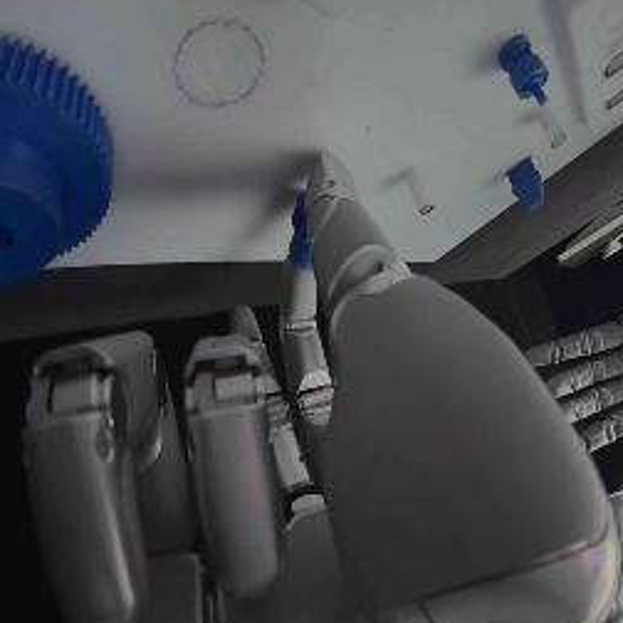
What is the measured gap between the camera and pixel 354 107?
106 mm

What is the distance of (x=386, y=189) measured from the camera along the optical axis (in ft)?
0.528

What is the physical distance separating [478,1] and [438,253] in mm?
229

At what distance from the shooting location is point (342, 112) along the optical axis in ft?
0.351

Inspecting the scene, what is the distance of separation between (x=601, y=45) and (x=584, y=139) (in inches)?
4.50

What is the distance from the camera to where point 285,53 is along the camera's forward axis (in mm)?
81

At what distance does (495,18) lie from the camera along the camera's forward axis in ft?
0.266

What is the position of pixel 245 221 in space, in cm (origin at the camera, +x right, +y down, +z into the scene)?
(-2.9, -3.1, 14.5)

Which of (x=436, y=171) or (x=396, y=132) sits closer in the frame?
(x=396, y=132)

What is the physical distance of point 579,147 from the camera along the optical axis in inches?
6.94

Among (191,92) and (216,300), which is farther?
(216,300)

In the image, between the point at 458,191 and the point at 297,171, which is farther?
the point at 458,191

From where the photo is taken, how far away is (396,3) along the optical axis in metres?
0.073

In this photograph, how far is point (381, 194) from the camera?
16.4cm

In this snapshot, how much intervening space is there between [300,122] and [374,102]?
0.027 m

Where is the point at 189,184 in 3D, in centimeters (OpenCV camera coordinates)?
(-4.4, -3.5, 11.2)
